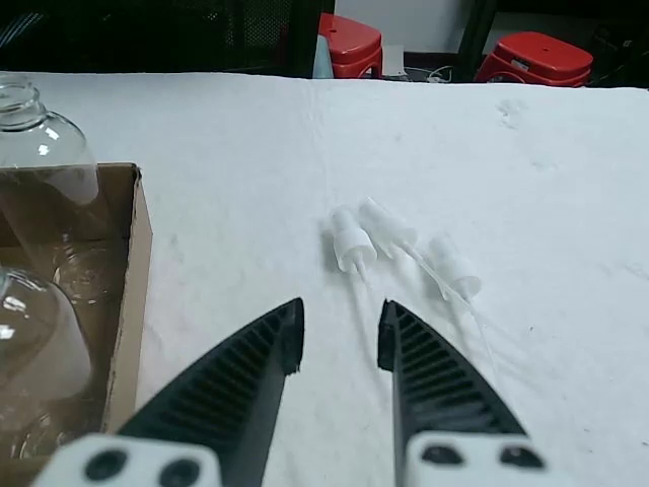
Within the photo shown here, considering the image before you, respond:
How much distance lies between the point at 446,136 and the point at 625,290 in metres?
0.20

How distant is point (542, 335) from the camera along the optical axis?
0.947ft

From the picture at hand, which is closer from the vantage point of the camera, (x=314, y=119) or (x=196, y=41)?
(x=314, y=119)

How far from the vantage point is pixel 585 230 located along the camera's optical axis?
363 mm

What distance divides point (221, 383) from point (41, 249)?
0.721 ft

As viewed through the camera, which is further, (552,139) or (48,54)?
(48,54)

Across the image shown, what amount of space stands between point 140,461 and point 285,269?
23.8cm

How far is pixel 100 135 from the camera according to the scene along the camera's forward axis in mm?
400

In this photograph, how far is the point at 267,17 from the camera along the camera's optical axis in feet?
1.98

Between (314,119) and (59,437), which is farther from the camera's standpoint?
(314,119)

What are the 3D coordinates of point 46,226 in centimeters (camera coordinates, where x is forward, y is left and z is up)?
(24.4, 14.4, 0.5)

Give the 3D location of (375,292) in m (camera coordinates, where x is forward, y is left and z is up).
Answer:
(0.300, -0.037, -0.036)

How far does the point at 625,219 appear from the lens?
376 millimetres

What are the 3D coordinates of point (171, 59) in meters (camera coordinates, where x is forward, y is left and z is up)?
(0.624, 0.199, 0.240)

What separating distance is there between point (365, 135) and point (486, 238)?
15.3 cm

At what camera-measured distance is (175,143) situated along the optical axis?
401mm

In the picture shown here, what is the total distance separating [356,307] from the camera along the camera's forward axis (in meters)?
0.29

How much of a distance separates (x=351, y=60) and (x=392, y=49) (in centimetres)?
37.9

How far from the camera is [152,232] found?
319mm

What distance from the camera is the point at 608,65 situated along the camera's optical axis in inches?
58.22

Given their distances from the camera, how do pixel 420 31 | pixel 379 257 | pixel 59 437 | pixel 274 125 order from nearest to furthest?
pixel 59 437 → pixel 379 257 → pixel 274 125 → pixel 420 31

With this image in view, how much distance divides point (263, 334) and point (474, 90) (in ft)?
1.56

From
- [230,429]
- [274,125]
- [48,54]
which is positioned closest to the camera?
[230,429]
